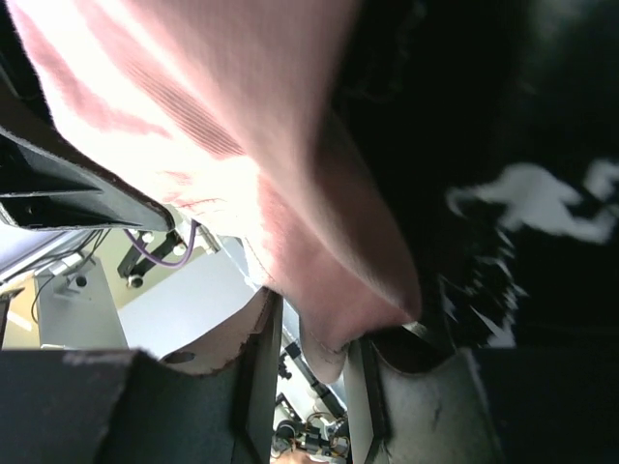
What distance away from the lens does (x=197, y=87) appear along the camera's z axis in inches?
2.57

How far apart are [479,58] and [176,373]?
0.156 feet

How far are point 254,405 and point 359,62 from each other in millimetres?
70

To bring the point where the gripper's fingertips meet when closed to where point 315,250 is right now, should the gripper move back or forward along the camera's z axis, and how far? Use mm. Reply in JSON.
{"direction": "back", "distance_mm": 52}

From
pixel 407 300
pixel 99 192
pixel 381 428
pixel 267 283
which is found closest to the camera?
pixel 381 428

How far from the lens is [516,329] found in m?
0.064

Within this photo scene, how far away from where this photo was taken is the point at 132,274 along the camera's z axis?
4.573ft

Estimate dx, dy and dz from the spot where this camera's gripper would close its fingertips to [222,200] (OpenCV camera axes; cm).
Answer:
(-2.5, -3.0, -3.9)

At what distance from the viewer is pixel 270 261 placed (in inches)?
4.22

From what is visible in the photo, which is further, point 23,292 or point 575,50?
point 23,292

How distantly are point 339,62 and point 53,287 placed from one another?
1.048 m

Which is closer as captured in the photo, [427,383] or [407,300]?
[427,383]

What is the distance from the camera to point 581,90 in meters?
0.033

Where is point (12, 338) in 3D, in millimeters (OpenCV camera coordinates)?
(-620, 211, 770)

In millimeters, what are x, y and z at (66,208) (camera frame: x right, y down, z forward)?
(-132, -15, 200)

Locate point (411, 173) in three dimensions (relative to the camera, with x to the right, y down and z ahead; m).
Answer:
(0.016, -0.010, 0.063)

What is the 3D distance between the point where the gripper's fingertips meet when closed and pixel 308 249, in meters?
0.053

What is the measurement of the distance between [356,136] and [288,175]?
15 mm

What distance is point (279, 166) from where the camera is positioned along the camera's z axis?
7.3 cm

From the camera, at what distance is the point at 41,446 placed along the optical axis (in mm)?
30

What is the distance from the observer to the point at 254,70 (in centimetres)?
5.8

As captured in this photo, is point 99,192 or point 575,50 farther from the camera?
point 99,192

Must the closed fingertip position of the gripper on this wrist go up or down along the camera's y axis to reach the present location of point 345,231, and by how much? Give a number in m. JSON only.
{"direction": "up", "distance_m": 0.020}

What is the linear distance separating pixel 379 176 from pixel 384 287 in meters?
0.026

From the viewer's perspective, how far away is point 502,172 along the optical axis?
0.046m

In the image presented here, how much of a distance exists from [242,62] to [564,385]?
0.057 m

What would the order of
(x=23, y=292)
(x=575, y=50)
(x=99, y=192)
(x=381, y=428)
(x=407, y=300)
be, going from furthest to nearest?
(x=23, y=292)
(x=99, y=192)
(x=407, y=300)
(x=381, y=428)
(x=575, y=50)
